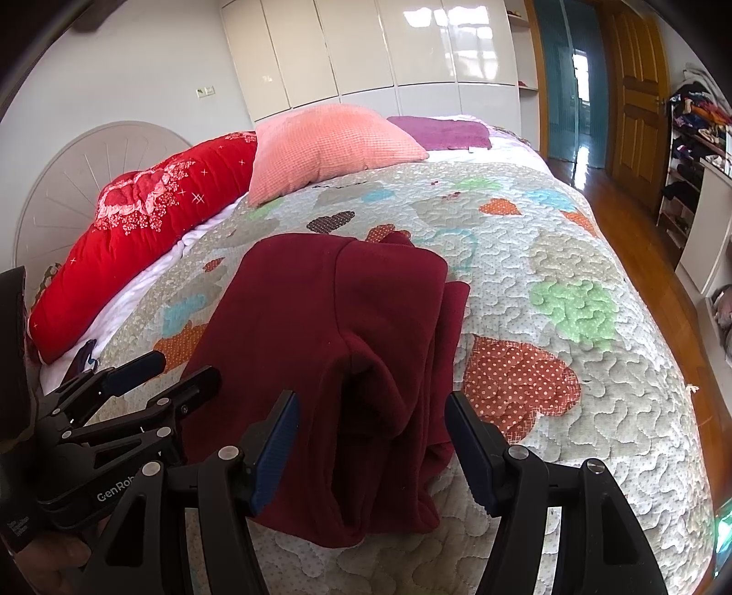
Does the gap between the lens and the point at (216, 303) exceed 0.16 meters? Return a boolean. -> True
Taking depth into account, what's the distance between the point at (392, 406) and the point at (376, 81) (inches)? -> 86 inches
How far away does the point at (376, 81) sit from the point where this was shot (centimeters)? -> 143 centimeters
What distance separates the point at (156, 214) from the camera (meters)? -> 0.50 meters
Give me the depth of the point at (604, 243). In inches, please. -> 11 inches
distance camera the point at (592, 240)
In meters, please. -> 0.28 meters
